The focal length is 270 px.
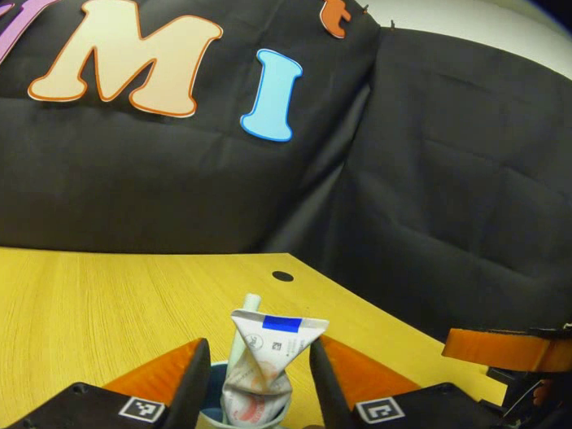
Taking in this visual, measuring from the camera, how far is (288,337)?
4.58 inches

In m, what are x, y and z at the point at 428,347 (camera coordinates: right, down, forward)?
(0.297, 0.295, 0.407)

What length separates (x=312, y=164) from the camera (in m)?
0.781

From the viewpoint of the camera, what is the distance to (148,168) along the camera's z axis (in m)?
0.455

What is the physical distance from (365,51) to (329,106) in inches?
15.01

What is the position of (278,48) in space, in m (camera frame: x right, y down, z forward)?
(-0.008, -0.495, 0.555)

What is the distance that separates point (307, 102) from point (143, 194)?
508 millimetres

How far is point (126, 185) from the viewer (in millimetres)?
438

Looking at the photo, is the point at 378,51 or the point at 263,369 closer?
the point at 263,369

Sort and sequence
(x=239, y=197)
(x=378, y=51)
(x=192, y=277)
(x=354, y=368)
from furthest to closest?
(x=378, y=51), (x=239, y=197), (x=192, y=277), (x=354, y=368)

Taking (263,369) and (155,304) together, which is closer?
(263,369)

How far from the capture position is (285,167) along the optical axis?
27.11 inches

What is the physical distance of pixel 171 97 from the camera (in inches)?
16.97

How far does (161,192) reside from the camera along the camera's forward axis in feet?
1.611

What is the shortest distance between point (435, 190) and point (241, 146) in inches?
22.56

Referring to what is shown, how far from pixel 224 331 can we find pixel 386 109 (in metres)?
0.876

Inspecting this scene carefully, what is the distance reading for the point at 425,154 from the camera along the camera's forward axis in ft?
2.349
